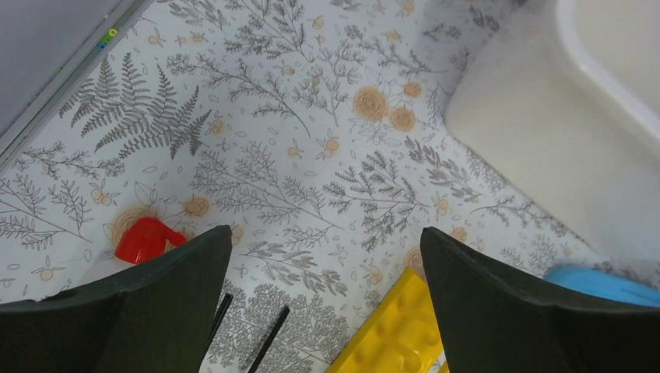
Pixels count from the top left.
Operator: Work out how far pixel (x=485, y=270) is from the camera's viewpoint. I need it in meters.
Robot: It's roughly 0.094 m from the lens.
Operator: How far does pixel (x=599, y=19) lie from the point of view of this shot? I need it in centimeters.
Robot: Close to 33.1 cm.
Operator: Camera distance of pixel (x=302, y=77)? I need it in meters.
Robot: It's roughly 0.357 m from the lens.
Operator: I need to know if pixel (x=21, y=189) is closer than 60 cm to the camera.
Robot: yes
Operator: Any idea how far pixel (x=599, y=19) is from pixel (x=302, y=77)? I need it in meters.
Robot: It comes to 0.304 m.
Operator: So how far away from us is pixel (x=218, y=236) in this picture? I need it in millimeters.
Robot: That's 130 mm.
